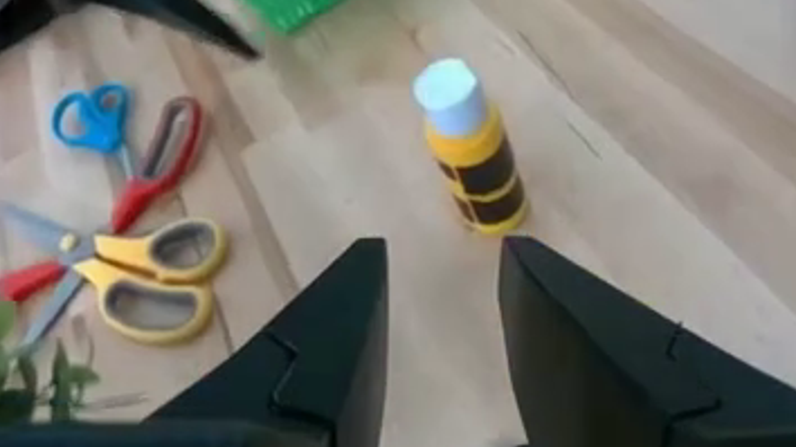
To pick up the white cap @ [446, 84], how wide is it across?

About 2.4 centimetres.

What's the z-distance of the yellow-and-black tube from the camera?

Roughly 30.2 centimetres from the viewpoint.

In this picture, how far from the camera is the white cap @ [446, 84]?

It's roughly 29.7 centimetres from the lens.

